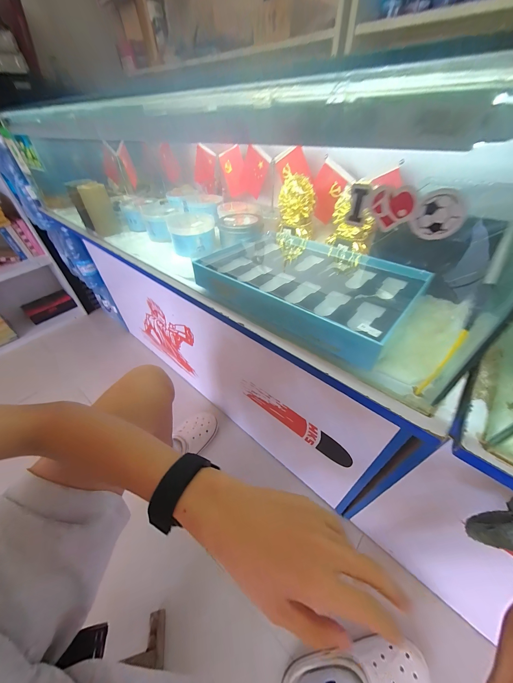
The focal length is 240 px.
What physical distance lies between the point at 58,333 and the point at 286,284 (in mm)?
1487

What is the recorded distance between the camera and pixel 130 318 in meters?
1.18

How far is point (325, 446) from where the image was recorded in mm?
526

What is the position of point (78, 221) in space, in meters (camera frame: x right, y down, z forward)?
(-0.499, -0.337, 0.673)

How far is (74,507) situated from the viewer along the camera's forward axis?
12.29 inches

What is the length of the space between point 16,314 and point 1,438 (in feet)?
5.14

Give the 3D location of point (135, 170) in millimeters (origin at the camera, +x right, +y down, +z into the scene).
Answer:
(-433, -613, 860)

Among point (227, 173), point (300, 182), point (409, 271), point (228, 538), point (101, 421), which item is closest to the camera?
point (228, 538)

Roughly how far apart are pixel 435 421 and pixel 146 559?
0.75m

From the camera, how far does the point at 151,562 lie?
23.65 inches

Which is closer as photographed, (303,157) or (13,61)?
(303,157)

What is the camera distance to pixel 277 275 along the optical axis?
1.222ft

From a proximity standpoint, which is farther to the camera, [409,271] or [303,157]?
[303,157]

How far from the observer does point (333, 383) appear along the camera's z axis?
0.27 m

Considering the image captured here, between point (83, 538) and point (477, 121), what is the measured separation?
53.9cm

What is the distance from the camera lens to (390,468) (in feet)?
1.37

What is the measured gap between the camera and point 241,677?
526 mm

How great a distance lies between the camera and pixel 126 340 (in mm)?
1421

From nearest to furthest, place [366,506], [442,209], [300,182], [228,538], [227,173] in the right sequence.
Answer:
[442,209] → [228,538] → [300,182] → [366,506] → [227,173]

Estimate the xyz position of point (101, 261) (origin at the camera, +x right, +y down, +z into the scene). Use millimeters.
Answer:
(-641, -333, 996)

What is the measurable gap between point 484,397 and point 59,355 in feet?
5.50

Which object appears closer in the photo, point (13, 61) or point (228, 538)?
point (228, 538)

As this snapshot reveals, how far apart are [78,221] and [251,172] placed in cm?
50.3
